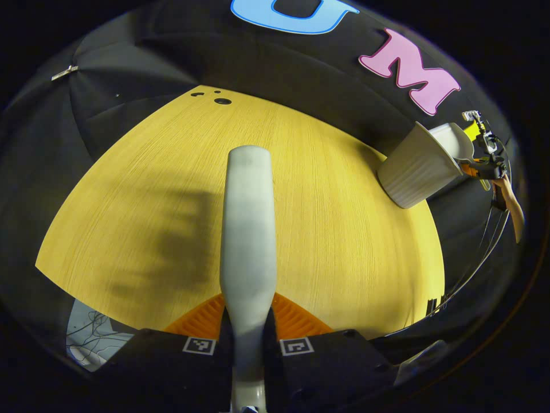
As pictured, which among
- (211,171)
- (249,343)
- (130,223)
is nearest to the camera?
(249,343)

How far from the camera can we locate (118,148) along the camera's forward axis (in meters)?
0.247

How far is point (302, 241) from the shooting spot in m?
0.298

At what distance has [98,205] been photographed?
179 millimetres

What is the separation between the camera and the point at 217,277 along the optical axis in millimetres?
207

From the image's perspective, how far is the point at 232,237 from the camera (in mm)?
114

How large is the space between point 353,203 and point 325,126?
0.415 meters

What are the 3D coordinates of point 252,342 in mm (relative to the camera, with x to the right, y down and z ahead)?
(-9, 98, 85)

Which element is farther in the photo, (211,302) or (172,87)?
(172,87)

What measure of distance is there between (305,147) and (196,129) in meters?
0.285

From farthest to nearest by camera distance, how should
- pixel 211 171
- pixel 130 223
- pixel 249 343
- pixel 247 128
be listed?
pixel 247 128
pixel 211 171
pixel 130 223
pixel 249 343

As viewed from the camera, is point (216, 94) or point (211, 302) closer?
point (211, 302)

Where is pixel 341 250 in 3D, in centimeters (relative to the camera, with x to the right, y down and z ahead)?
(12.7, 9.1, 31.8)

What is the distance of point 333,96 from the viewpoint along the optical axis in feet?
1.733

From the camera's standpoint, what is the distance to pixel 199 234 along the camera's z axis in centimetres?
23.2

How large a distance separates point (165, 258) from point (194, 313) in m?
0.130

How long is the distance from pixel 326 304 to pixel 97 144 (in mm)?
771

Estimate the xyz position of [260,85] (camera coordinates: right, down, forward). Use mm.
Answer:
(-29, -504, 538)

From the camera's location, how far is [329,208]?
369 mm

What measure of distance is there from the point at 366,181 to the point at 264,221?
1.603 ft

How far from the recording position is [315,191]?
383 millimetres

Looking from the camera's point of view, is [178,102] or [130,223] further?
[178,102]

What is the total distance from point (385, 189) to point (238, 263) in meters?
0.572
